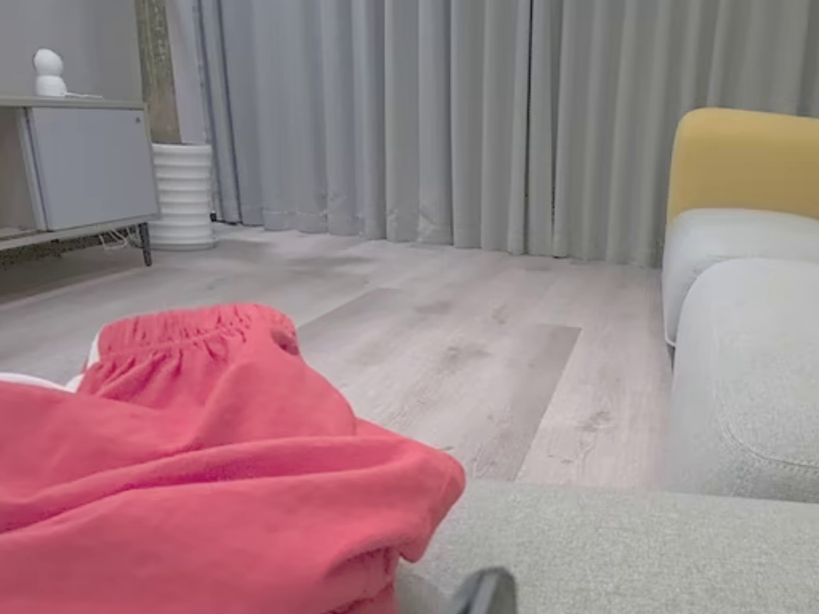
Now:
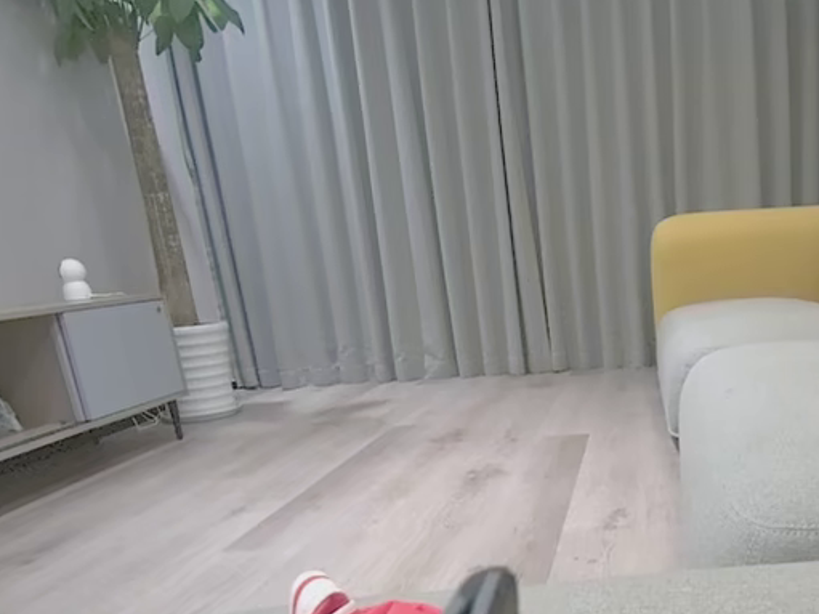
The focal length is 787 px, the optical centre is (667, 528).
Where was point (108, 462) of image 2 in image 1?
[67, 279]
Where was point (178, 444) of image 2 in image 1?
[145, 271]
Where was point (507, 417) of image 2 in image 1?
[497, 297]
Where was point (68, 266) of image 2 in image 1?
[43, 57]
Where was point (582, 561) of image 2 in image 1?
[556, 461]
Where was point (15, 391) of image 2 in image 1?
out of view
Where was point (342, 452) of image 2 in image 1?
[318, 307]
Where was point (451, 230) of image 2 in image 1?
[464, 84]
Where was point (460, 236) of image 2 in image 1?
[474, 93]
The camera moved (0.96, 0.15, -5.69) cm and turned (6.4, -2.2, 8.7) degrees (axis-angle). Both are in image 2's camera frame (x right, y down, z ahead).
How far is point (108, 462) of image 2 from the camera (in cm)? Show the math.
In image 1: (67, 279)
Lens distortion: too large to triangulate
Depth ≈ 244.5 cm
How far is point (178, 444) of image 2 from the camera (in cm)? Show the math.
In image 1: (145, 271)
Lens distortion: too large to triangulate
Depth ≈ 262.0 cm
